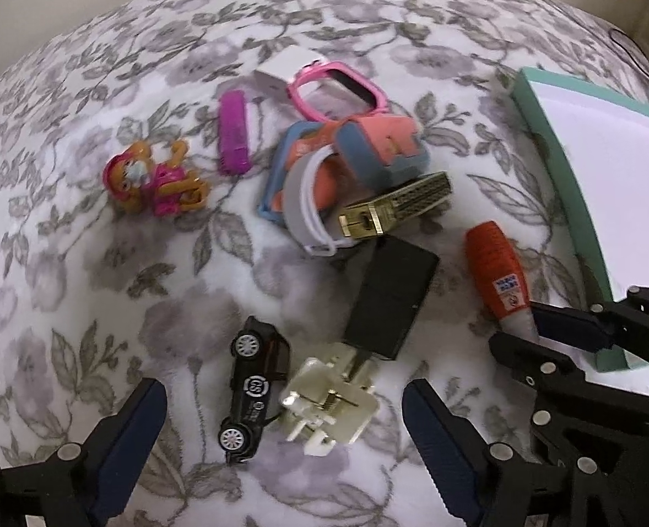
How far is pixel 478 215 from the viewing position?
0.194 metres

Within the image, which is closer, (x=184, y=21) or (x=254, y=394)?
(x=254, y=394)

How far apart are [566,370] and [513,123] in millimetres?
193

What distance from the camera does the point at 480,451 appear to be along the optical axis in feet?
0.234

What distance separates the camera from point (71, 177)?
0.748 feet

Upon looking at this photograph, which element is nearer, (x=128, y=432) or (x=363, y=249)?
(x=128, y=432)

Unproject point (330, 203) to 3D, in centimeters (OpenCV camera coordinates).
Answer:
(0.4, -3.3, 18.6)

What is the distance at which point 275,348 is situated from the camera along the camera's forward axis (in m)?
0.149

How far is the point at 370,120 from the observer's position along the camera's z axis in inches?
6.12

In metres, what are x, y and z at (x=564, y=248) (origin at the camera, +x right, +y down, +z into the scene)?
(0.161, -0.014, 0.184)

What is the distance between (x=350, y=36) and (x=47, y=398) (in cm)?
38.8

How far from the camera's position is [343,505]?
0.459 ft

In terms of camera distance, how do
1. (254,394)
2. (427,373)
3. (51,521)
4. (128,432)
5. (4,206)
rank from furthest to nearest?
(4,206) → (427,373) → (254,394) → (128,432) → (51,521)

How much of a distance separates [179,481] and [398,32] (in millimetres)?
390

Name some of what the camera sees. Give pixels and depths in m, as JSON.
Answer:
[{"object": "pink figurine", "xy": [153, 181], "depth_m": 0.184}, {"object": "purple bar", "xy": [233, 140], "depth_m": 0.212}, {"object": "black box", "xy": [396, 299], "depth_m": 0.141}, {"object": "black toy car", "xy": [253, 387], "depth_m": 0.139}, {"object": "white plug adapter", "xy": [327, 404], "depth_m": 0.123}]

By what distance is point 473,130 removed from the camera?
0.713 feet

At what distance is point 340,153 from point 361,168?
13 millimetres

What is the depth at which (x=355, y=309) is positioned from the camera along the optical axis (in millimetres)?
142
